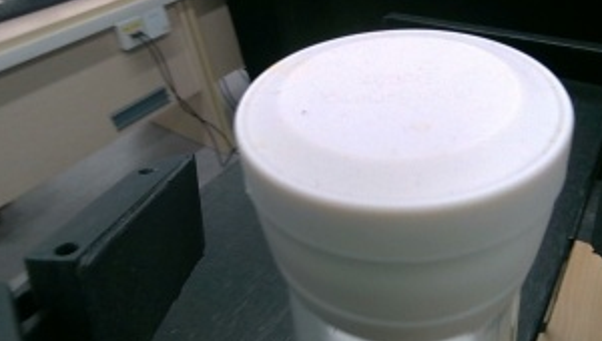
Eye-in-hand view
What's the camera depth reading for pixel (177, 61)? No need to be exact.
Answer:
1445 millimeters.
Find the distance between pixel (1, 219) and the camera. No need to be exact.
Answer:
1781 millimeters.
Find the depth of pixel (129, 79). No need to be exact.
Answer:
1347 millimeters.
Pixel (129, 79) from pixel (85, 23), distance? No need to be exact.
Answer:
209 millimeters.
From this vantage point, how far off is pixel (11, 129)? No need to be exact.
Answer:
1175 millimeters.
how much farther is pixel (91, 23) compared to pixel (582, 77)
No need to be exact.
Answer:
908 millimeters.
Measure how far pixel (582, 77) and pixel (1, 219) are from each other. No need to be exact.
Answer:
2013 millimeters.
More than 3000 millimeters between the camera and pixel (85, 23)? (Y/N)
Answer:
N.
